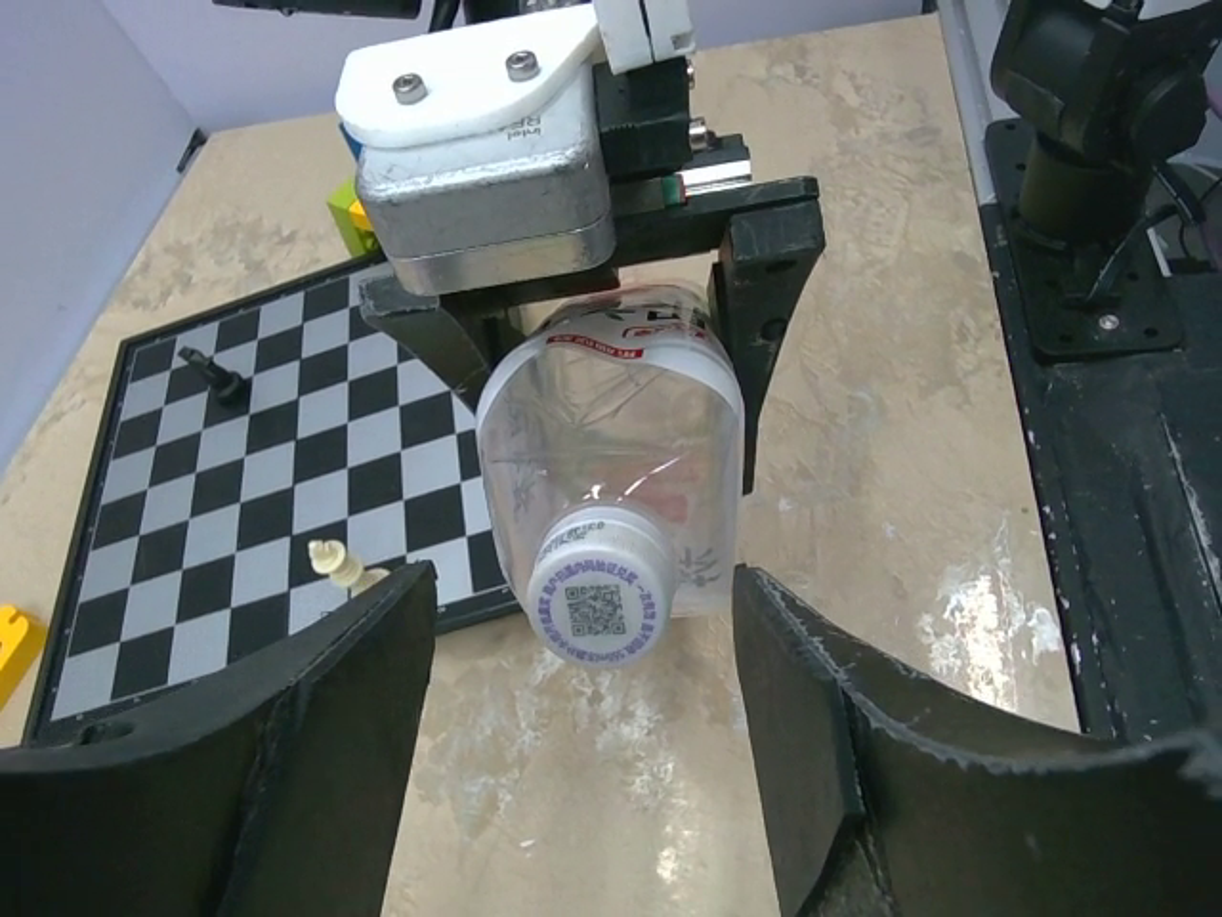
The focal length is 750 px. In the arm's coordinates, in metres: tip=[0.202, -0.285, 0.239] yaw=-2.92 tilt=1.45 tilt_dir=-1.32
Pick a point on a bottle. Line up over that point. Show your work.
Bottle: pixel (608, 419)
Spot straight below the gripper: (582, 587)
Error right in the picture ≈ 0.000 m
Error up in the picture ≈ 0.052 m
Picture right, in the arm's axes = (cos(yaw), sin(yaw)) = (cos(-2.92), sin(-2.92)) = (-0.976, -0.220)
Picture up, in the arm's axes = (-sin(yaw), cos(yaw)) = (0.220, -0.976)
Move = error right × picture right + error up × picture up = 0.000 × (-0.976, -0.220) + 0.052 × (0.220, -0.976) = (0.011, -0.051) m
Goal = tip + move = (0.202, -0.285) + (0.011, -0.051) = (0.213, -0.336) m
Distance to move = √(0.011² + (-0.051)²) = 0.052 m
Already lined up (within 0.02 m)? 0.052 ≥ 0.02, so no
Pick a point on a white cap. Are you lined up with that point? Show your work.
White cap: pixel (604, 581)
Spot straight below the gripper: (582, 587)
Error right in the picture ≈ 0.004 m
Error up in the picture ≈ 0.000 m
Picture right, in the arm's axes = (cos(yaw), sin(yaw)) = (cos(-2.92), sin(-2.92)) = (-0.976, -0.220)
Picture up, in the arm's axes = (-sin(yaw), cos(yaw)) = (0.220, -0.976)
Move = error right × picture right + error up × picture up = 0.004 × (-0.976, -0.220) + 0.000 × (0.220, -0.976) = (-0.004, -0.001) m
Goal = tip + move = (0.202, -0.285) + (-0.004, -0.001) = (0.198, -0.286) m
Distance to move = √((-0.004)² + (-0.001)²) = 0.004 m
Lined up (within 0.02 m)? 0.004 < 0.02, so yes
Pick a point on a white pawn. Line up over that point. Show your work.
White pawn: pixel (333, 562)
Spot straight below the gripper: (582, 587)
Error right in the picture ≈ -0.172 m
Error up in the picture ≈ 0.098 m
Picture right, in the arm's axes = (cos(yaw), sin(yaw)) = (cos(-2.92), sin(-2.92)) = (-0.976, -0.220)
Picture up, in the arm's axes = (-sin(yaw), cos(yaw)) = (0.220, -0.976)
Move = error right × picture right + error up × picture up = -0.172 × (-0.976, -0.220) + 0.098 × (0.220, -0.976) = (0.189, -0.058) m
Goal = tip + move = (0.202, -0.285) + (0.189, -0.058) = (0.391, -0.343) m
Distance to move = √(0.189² + (-0.058)²) = 0.198 m
Already lined up (within 0.02 m)? 0.198 ≥ 0.02, so no
